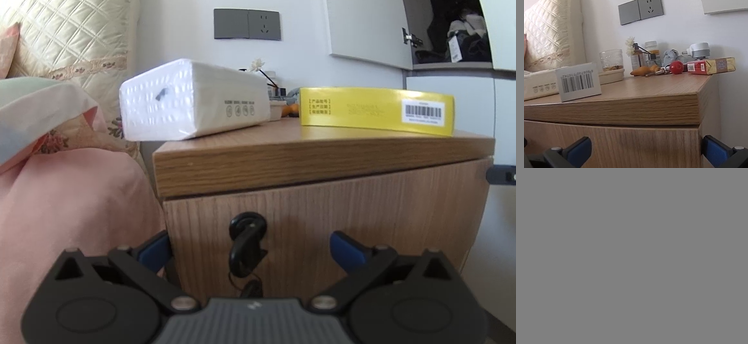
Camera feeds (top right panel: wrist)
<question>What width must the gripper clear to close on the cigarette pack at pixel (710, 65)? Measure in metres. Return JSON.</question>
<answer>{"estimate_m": 0.021}</answer>
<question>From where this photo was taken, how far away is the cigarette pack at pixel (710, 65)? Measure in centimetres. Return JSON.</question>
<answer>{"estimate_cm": 24.0}</answer>
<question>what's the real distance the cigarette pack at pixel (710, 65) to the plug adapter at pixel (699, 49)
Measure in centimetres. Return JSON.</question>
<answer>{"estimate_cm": 27.3}</answer>
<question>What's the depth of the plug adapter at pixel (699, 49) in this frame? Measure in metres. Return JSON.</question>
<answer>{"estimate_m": 0.490}</answer>
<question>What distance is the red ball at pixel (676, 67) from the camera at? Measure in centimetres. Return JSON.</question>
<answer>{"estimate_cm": 36.4}</answer>
